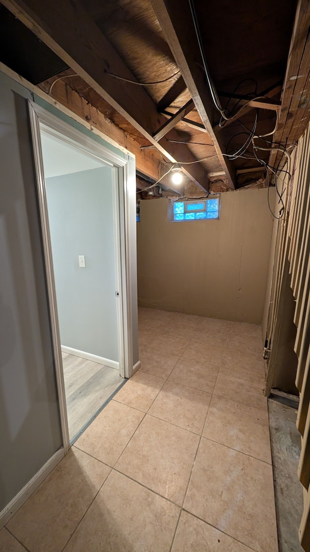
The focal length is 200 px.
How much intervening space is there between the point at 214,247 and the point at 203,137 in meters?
1.86

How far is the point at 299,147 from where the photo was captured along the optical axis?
126 cm

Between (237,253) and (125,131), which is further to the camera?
(237,253)

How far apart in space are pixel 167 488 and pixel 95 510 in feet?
1.35

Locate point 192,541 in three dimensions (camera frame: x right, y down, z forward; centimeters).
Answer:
(18, 130, 98)

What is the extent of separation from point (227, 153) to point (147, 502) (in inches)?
117

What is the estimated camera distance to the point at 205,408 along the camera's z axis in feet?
5.74

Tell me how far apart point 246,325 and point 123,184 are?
9.54ft

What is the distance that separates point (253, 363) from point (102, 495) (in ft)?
6.32

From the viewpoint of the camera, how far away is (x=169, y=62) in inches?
43.4

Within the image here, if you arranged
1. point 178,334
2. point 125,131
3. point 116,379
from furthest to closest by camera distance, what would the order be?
point 178,334
point 116,379
point 125,131

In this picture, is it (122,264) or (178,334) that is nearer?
(122,264)

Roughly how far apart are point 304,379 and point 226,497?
98 cm

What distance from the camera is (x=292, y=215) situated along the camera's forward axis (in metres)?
1.36

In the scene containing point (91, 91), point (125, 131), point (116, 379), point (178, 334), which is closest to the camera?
point (91, 91)

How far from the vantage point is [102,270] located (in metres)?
2.14

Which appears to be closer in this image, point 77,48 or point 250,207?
point 77,48

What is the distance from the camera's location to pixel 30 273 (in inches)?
42.8

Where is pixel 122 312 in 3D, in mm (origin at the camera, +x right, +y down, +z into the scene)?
(-321, 365, 2004)

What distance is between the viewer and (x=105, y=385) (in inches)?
80.2

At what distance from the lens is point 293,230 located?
129 centimetres

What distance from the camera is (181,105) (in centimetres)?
149

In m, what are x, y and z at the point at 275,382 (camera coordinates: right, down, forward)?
(1.15, 1.01, 1.92)
